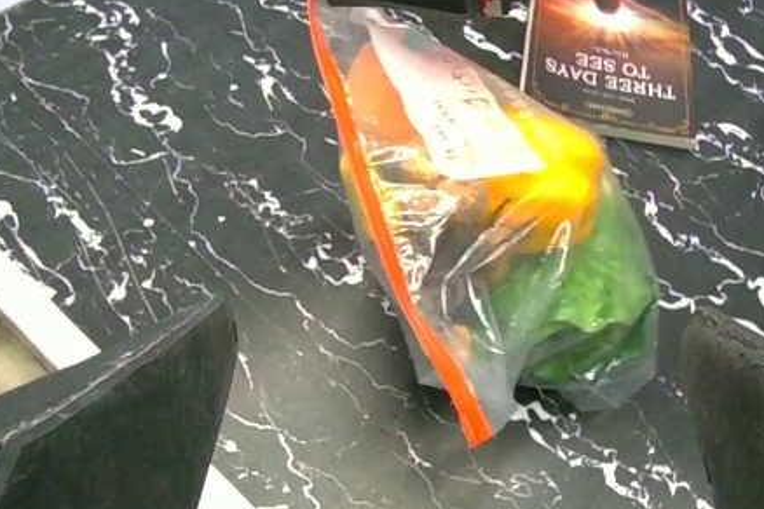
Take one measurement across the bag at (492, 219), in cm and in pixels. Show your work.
True span ≈ 24.8 cm
Endpoints: (408, 24), (573, 405)
Apparent span = √((573 − 408)² + (405 − 24)²) = 415 px
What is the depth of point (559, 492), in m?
0.44
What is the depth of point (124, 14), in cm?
62.7
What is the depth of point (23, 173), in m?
0.53
